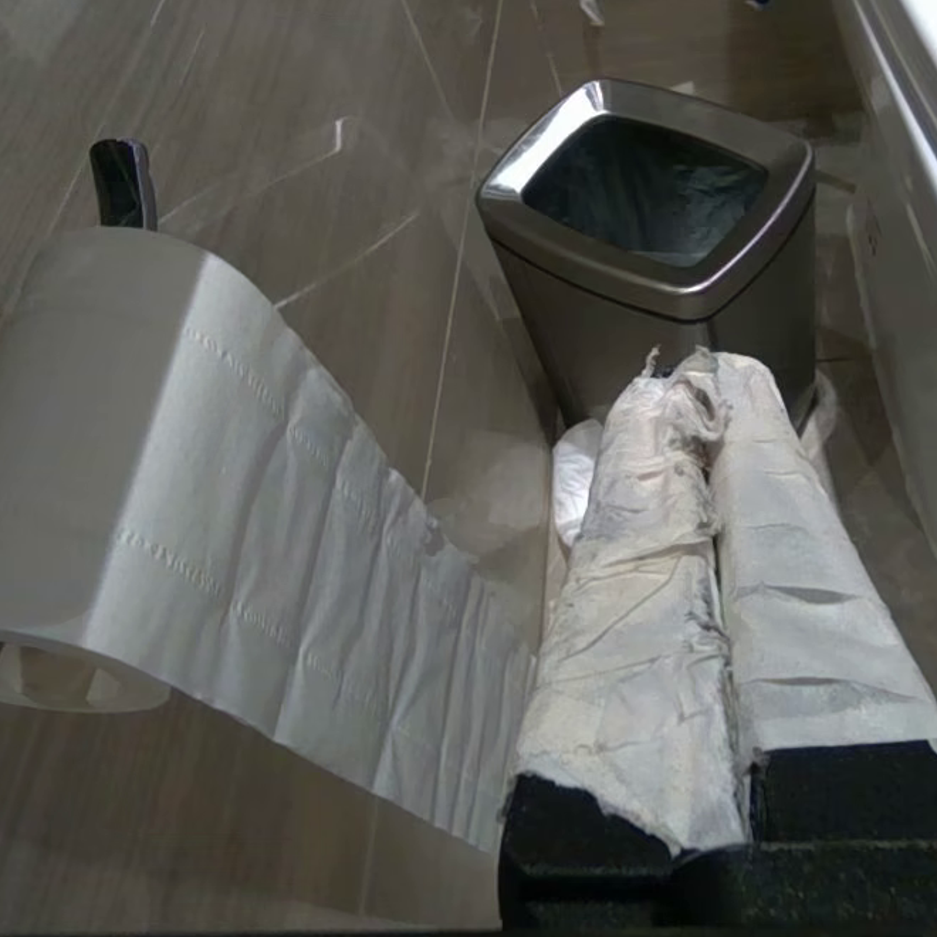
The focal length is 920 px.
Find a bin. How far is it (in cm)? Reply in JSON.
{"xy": [645, 199], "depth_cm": 77.7}
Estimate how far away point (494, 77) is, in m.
0.844
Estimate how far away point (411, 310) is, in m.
0.584
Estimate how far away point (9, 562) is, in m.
0.172
